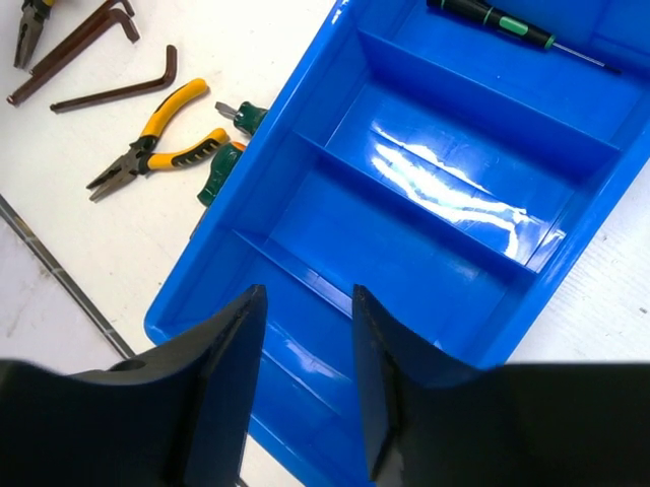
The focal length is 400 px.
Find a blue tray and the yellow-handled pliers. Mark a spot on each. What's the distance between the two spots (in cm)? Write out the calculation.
Blue tray: at (437, 162), depth ≈ 30.4 cm
Yellow-handled pliers: at (138, 161), depth ≈ 38.0 cm
Gap across the image ≈ 26.5 cm
Depth gap = 38.0 - 30.4 = 7.6 cm
Straight-line distance = sqrt(gap across the image^2 + depth gap^2) = sqrt(26.5^2 + 7.6^2) = 27.6 cm
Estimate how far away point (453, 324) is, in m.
0.290
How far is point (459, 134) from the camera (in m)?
0.300
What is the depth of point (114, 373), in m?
0.068
